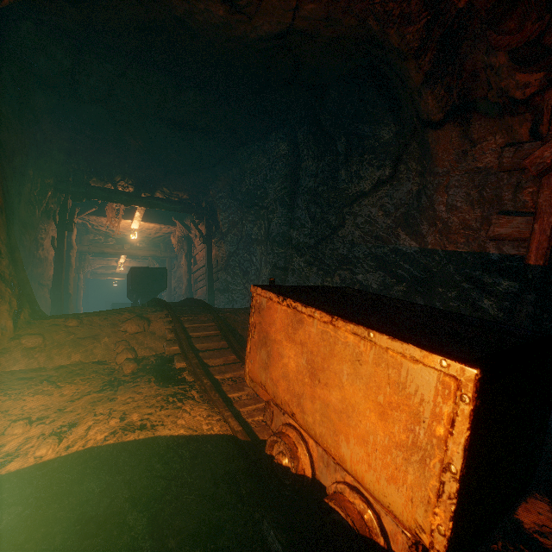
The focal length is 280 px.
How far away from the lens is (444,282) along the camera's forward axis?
3801 millimetres

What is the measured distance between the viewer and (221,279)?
35.1 feet

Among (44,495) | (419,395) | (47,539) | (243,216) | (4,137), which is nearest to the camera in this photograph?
(419,395)

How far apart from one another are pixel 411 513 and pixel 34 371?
3.98m

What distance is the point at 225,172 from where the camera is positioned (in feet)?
28.6

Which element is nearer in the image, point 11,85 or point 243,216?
point 11,85

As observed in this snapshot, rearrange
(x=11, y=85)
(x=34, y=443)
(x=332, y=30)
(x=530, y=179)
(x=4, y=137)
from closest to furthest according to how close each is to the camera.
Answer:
(x=34, y=443)
(x=530, y=179)
(x=332, y=30)
(x=4, y=137)
(x=11, y=85)

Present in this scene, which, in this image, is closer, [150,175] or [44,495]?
[44,495]

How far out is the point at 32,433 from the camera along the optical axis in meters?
2.28

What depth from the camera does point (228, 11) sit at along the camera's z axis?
3.30m

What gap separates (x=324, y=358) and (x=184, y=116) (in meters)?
6.72

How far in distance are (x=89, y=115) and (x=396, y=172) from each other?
6519mm

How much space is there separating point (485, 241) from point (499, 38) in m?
2.00

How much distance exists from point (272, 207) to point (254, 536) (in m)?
6.26

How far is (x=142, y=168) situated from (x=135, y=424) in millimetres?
7985

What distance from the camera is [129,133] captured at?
21.6ft

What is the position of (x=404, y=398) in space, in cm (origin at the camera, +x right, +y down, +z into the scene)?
(49, 46, 104)

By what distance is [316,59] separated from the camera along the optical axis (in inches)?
158

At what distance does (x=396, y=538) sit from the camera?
1.32m

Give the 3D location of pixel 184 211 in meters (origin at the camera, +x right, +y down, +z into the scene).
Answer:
(-3.15, -2.20, 9.45)

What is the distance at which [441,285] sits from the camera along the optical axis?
12.7 feet

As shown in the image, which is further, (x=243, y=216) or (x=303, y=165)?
(x=243, y=216)

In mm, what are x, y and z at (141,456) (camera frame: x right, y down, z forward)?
(-1010, 1361, 2078)
